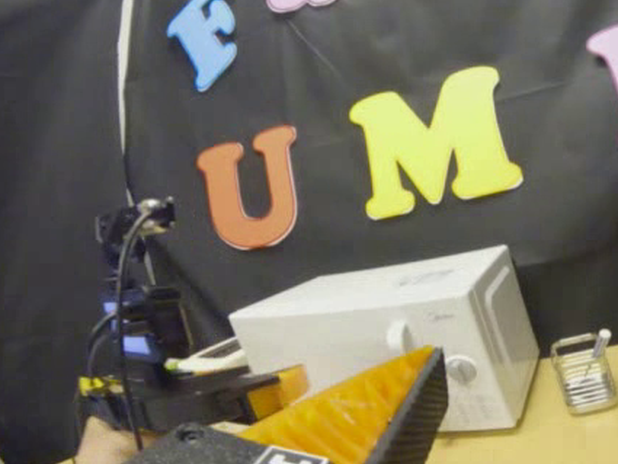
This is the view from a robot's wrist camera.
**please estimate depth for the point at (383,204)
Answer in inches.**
39.0 in

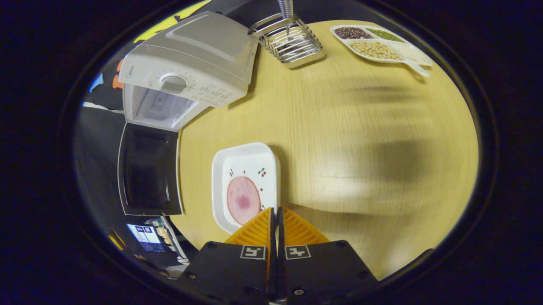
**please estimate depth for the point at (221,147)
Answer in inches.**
9.5 in

